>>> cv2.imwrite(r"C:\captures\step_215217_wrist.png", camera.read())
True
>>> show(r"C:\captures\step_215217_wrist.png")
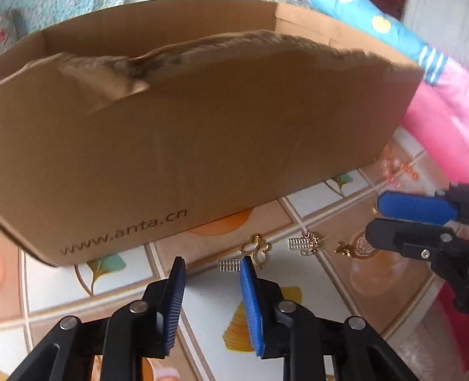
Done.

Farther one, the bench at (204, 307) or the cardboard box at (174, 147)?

bench

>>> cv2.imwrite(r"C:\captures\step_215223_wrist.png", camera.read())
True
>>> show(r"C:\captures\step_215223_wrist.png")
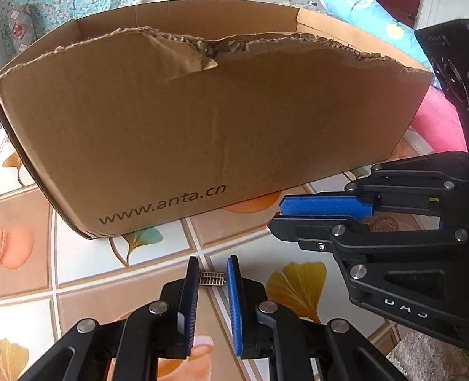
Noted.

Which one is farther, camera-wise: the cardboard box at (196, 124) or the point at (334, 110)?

point at (334, 110)

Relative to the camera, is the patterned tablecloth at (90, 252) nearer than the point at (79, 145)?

No

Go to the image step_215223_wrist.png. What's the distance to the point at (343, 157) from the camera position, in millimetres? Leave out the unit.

171

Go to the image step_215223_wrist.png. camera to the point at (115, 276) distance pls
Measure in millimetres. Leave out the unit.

115

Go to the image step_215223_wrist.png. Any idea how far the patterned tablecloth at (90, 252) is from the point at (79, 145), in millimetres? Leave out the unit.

79

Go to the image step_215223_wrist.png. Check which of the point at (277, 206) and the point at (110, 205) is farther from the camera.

point at (277, 206)

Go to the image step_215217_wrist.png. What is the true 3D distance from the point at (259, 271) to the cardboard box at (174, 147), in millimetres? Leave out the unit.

86

